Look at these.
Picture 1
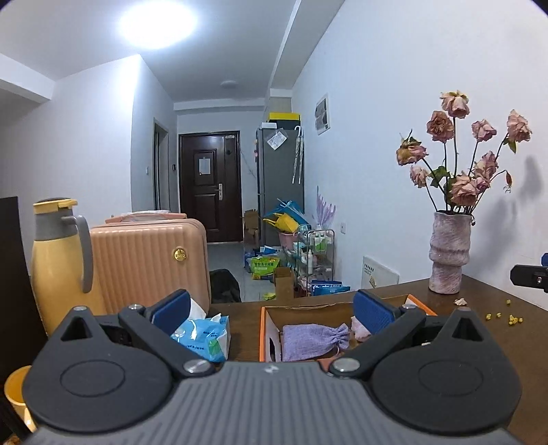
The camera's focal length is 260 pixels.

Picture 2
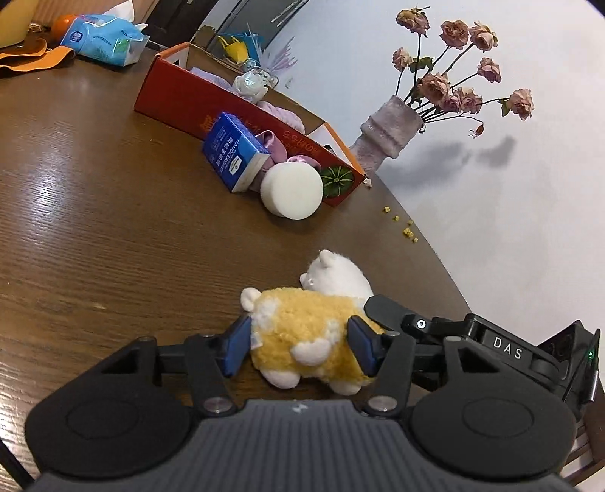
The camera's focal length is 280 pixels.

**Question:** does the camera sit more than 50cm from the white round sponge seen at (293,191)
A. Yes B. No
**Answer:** B

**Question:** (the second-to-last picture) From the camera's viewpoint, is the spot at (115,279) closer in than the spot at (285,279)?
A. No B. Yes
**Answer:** B

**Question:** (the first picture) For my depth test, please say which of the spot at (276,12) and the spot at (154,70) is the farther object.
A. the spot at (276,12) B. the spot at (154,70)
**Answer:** B

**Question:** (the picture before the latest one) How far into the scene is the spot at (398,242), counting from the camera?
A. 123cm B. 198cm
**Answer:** A

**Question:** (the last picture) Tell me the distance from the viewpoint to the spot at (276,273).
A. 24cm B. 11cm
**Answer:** A

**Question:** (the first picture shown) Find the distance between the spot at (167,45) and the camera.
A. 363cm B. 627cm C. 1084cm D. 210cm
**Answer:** D

